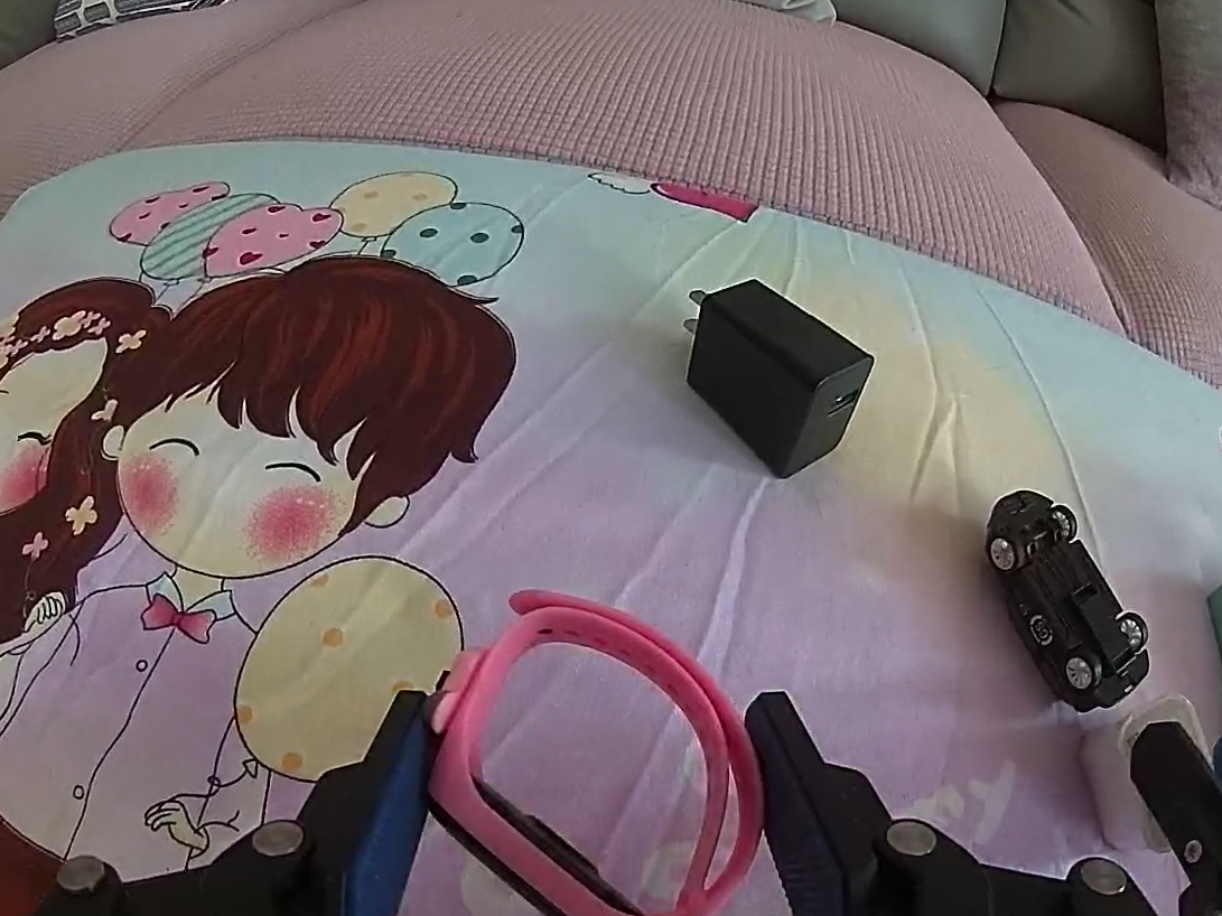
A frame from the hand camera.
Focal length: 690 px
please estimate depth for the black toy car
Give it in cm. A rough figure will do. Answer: about 16cm
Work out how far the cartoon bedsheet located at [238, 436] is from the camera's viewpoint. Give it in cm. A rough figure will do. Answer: about 20cm
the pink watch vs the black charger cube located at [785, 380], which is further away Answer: the black charger cube
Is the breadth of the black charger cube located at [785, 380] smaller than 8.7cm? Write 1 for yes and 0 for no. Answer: 1
